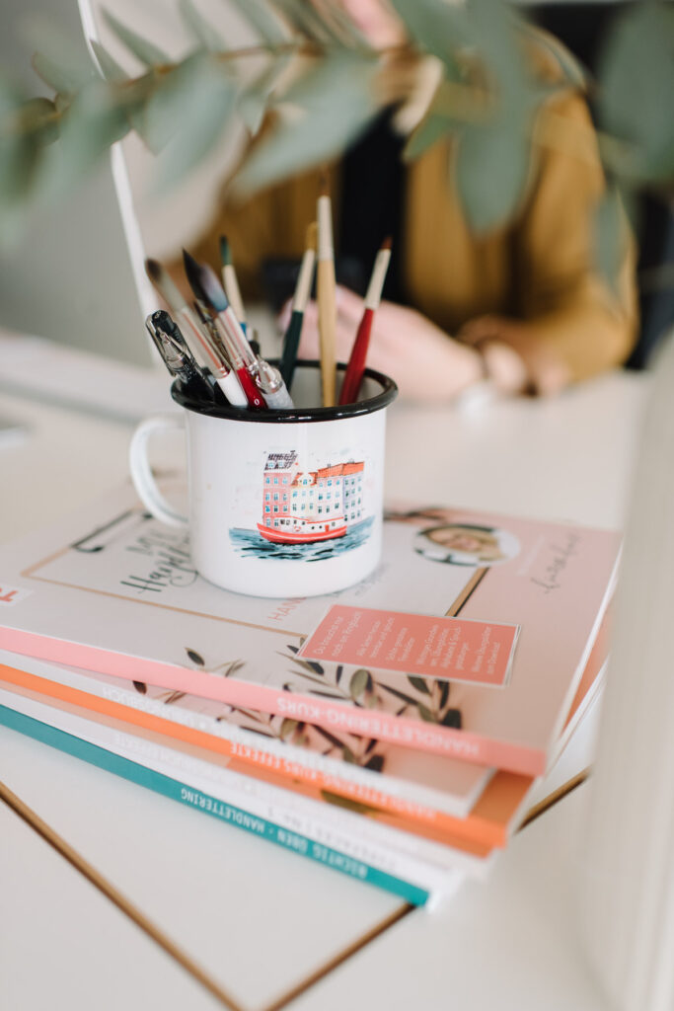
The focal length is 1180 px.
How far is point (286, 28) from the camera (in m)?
0.357
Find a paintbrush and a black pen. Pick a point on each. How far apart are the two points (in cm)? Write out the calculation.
Paintbrush: pixel (327, 297), depth: about 54.8 cm
Black pen: pixel (178, 354), depth: about 51.0 cm
Gap across the image: about 7.1 cm
Depth gap = 54.8 - 51.0 = 3.8 cm
Total distance = sqrt(gap across the image^2 + depth gap^2) = sqrt(7.1^2 + 3.8^2) = 8.1 cm
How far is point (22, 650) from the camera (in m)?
0.507
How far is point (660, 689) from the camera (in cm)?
36.5
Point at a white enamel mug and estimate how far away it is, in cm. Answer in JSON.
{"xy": [279, 488], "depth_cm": 50.9}
